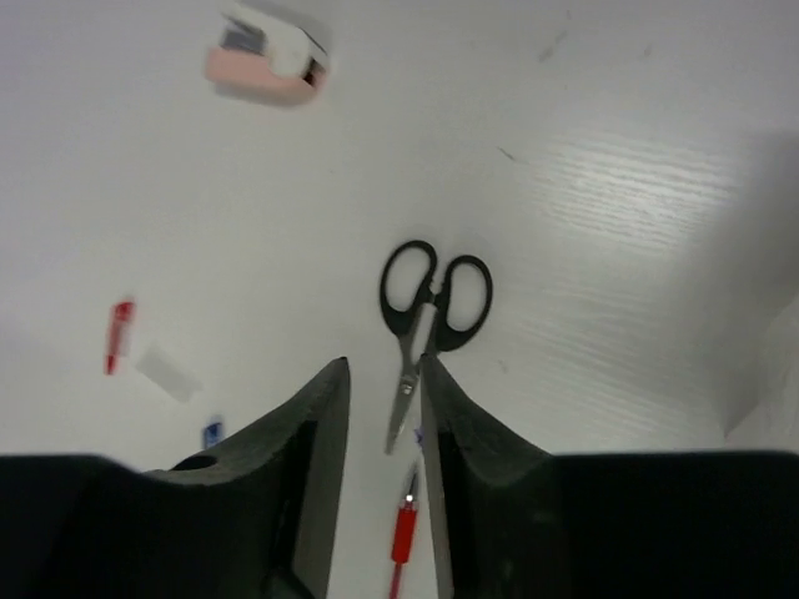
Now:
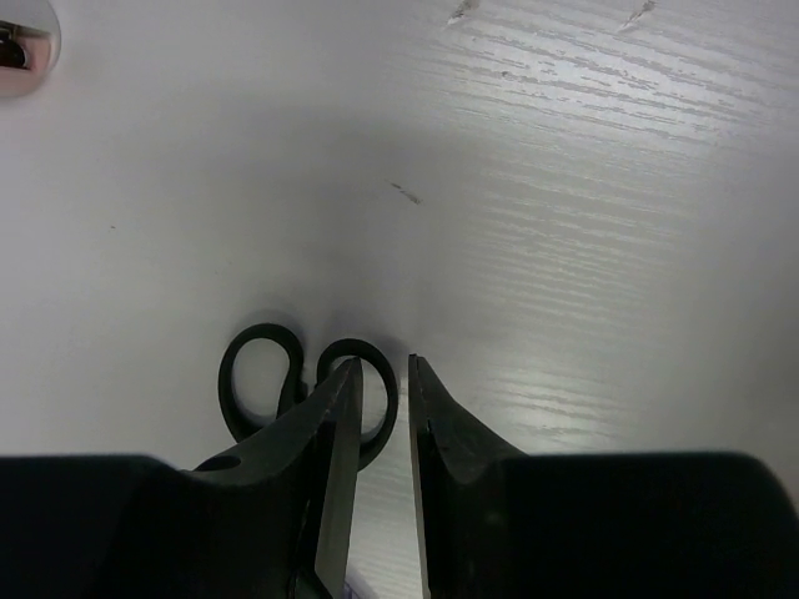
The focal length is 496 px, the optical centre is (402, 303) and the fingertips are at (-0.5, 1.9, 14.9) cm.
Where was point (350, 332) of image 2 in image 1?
[467, 249]
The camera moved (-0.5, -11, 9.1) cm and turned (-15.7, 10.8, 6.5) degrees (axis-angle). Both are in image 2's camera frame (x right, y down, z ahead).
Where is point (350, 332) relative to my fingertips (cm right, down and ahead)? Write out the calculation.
In image 1: (467, 249)
Lens distortion: small
Corrected for the turn = (467, 249) rotated by (15.7, -10.8, -6.5) degrees = (359, 102)
Shift in y = 102 − 332 = -230 px
Pixels from centre = 102 − 303 = -201 px
Depth = (focal length × move down − pixels from centre × move ahead) ÷ shift = (496 × (-11) − (-201) × 9.1) ÷ (-230) = (-5456 − (-1829.1)) ÷ (-230) = -3626.9 ÷ (-230) = 15.8 cm
Right of the camera = (x − centre x) × depth ÷ focal length = (350 − 402) × 15.8 ÷ 496 = -1.7 cm
Down from the camera = (y − centre y) × depth ÷ focal length = (332 − 303) × 15.8 ÷ 496 = 0.9 cm
From the fingertips = (right, down, depth) − fingertips = (-1.7, 0.9, 15.8) − (-0.5, 1.9, 14.9) = (-1.2, -1.0, 0.9) cm
Between the fingers? maybe
